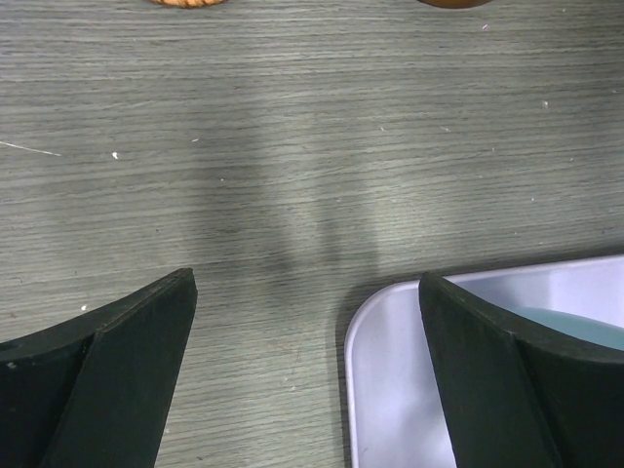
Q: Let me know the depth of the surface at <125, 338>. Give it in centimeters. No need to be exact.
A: 9 cm
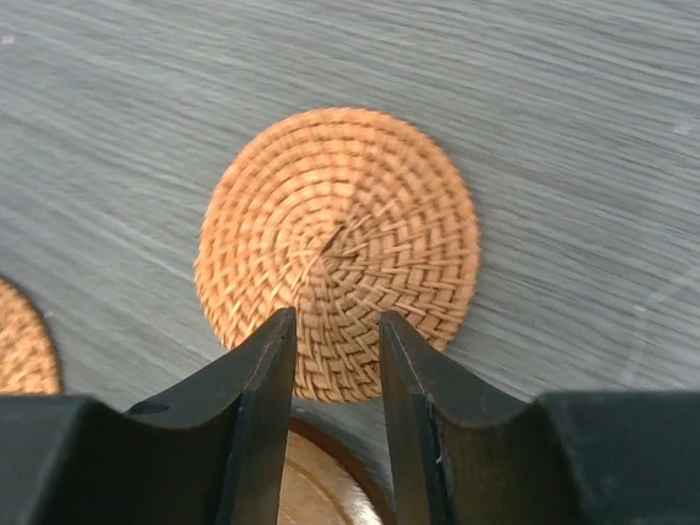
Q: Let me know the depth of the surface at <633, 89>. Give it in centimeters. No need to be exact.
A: 14 cm
